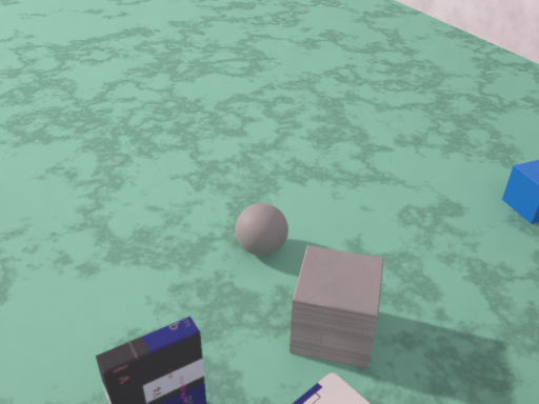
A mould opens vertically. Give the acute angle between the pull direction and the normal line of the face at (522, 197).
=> about 90 deg
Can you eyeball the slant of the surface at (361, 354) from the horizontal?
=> about 90 deg
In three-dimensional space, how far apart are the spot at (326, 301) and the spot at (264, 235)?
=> about 83 mm
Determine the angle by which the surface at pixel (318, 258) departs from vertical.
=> about 90 deg
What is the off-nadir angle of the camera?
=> about 53 deg
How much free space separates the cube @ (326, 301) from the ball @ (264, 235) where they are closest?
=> about 34 mm
